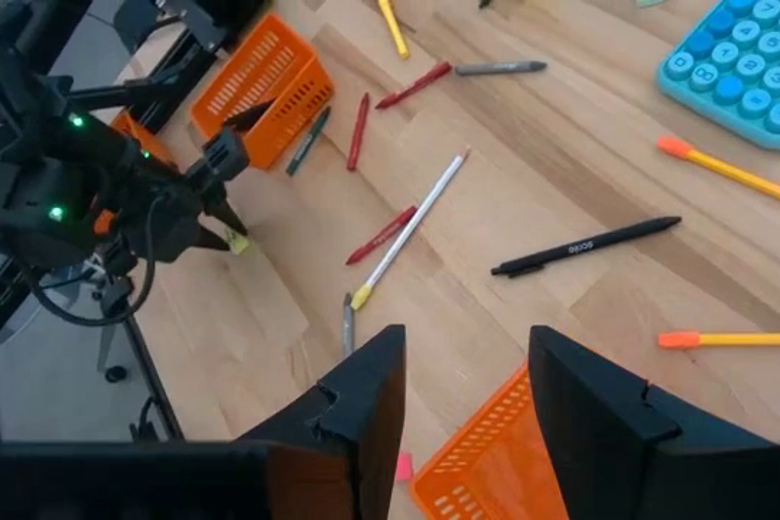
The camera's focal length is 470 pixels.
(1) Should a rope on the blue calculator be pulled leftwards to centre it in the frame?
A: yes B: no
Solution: A
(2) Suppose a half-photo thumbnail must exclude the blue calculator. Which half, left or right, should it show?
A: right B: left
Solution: B
